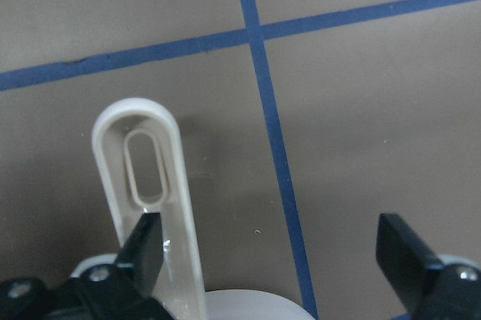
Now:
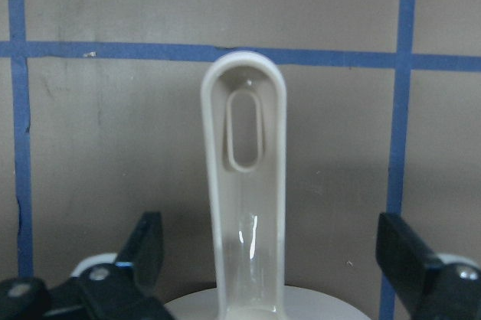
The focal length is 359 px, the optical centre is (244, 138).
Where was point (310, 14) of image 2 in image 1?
[153, 8]
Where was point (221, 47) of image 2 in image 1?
[70, 61]
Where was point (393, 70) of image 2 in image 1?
[248, 45]
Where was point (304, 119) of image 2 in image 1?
[177, 112]
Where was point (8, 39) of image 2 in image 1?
out of view
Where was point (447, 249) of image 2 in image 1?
[338, 193]
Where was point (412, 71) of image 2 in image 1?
[265, 42]
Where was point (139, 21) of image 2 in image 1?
out of view
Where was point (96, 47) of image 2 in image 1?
out of view
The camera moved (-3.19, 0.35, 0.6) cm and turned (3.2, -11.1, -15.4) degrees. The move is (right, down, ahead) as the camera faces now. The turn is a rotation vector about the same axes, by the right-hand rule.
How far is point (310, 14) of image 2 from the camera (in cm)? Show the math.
Same point in image 1: (153, 8)
Lens distortion: small
With the camera's turn undone = (153, 8) rotated by (-3.2, 11.1, 15.4) degrees = (258, 23)
Disparity in x = 258 − 310 = -52 px
Pixels from centre = 258 − 244 = 14 px
Depth = (focal length × move right − pixels from centre × move ahead) / disparity = (359 × (-3.19) − 14 × 0.6) / (-52) = (-1145.21 − 8.4) / (-52) = -1153.61 / (-52) = 22.2 cm
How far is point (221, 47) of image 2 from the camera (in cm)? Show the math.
Same point in image 1: (70, 61)
Lens distortion: small
With the camera's turn undone = (70, 61) rotated by (-3.2, 11.1, 15.4) degrees = (172, 55)
Disparity in x = 172 − 221 = -49 px
Pixels from centre = 172 − 244 = -72 px
Depth = (focal length × move right − pixels from centre × move ahead) / disparity = (359 × (-3.19) − (-72) × 0.6) / (-49) = (-1145.21 − (-43.2)) / (-49) = -1102.01 / (-49) = 22.5 cm
